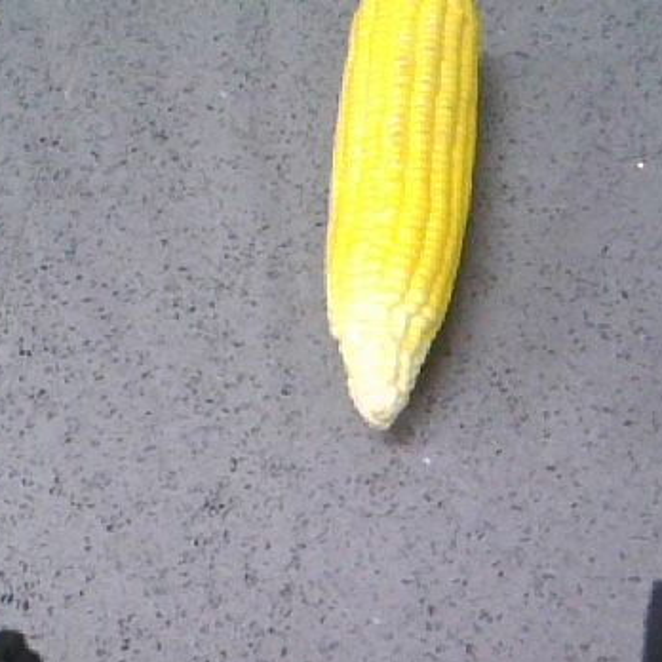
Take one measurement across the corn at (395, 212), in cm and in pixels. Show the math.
Actual span ≈ 4.5 cm
Opposite edges: (330, 207), (469, 218)
Span in the image = √((469 − 330)² + (218 − 207)²) = 139 px
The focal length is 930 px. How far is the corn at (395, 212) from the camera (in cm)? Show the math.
Distance = focal length × actual span / span in the image = 930 × 4.5 / 139 = 30.1 cm
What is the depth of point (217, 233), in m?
0.342
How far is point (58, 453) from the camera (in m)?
0.295
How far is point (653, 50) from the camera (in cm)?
39.3
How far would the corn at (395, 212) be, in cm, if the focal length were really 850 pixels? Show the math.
Distance = focal length × actual span / span in the image = 850 × 4.5 / 139 = 27.5 cm
